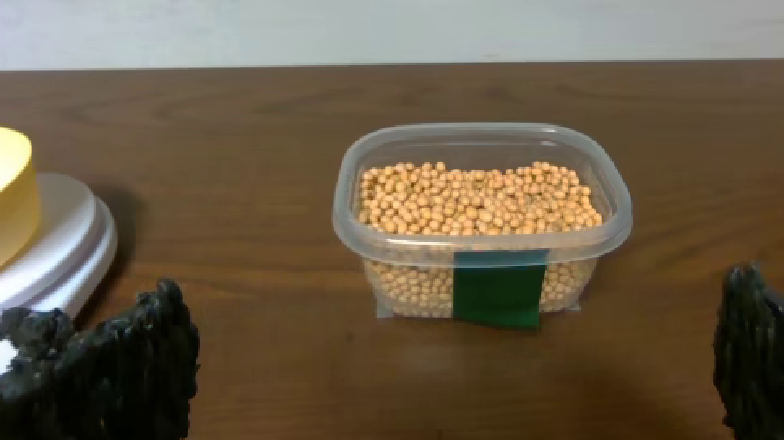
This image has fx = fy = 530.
The white scale seen at (49, 280) — how far ahead of the fingertips along the approach axis? -> Roughly 153 millimetres.
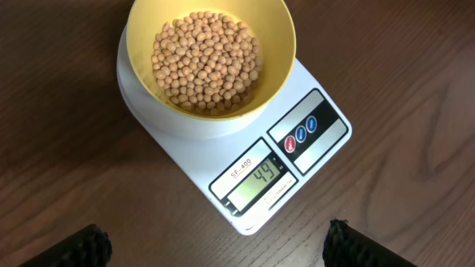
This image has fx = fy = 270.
The bowl seen at (263, 15) — how far ahead of the fingertips along the approach axis? -> Roughly 164 millimetres.
